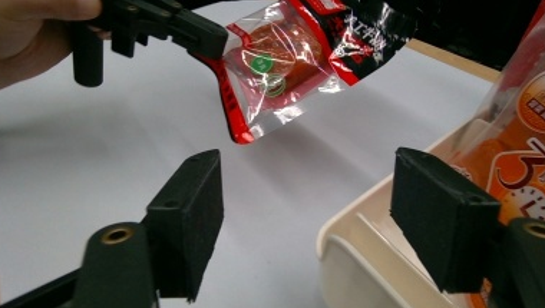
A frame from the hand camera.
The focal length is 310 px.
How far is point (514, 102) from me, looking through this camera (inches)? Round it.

approx. 7 inches

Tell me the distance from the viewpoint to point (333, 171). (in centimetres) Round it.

approx. 28 centimetres

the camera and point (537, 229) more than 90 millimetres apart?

no

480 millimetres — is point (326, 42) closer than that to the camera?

yes

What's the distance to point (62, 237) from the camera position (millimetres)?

approx. 240 millimetres

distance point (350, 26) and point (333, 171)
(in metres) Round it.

approx. 0.12 metres

